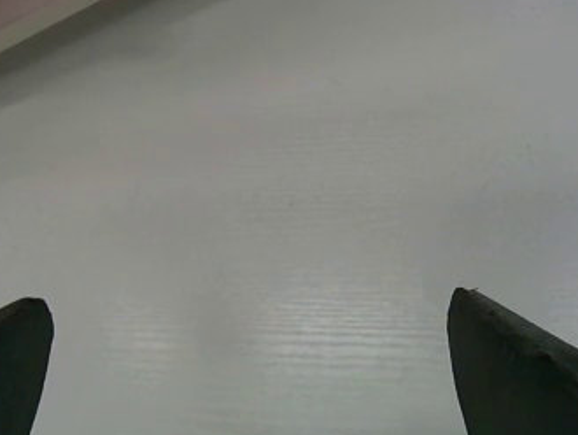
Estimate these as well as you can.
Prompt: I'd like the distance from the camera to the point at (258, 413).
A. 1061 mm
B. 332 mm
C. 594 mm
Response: B.

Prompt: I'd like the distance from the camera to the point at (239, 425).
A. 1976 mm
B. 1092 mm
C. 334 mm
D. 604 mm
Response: C.

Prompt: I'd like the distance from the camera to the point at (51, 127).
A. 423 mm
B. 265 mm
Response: A.

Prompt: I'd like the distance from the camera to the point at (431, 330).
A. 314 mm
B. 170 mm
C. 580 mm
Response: A.

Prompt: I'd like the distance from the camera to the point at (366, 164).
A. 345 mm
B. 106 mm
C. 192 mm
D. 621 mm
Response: A.

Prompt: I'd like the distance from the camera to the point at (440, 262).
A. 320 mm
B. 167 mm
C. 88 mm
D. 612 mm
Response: A.

